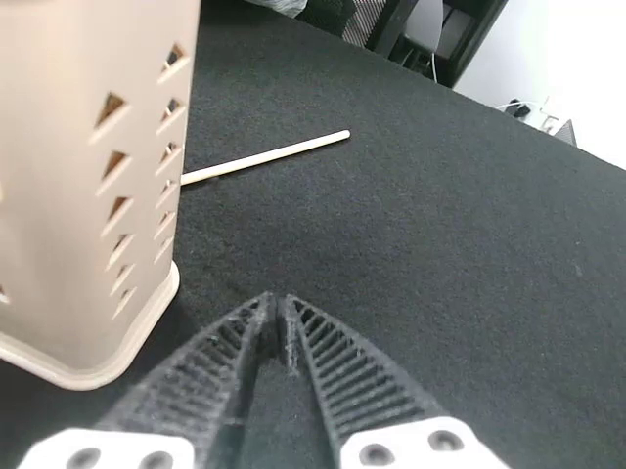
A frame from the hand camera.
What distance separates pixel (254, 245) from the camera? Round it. 24cm
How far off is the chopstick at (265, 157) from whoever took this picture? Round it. 28cm
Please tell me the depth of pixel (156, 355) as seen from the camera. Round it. 19cm
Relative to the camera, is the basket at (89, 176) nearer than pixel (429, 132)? yes
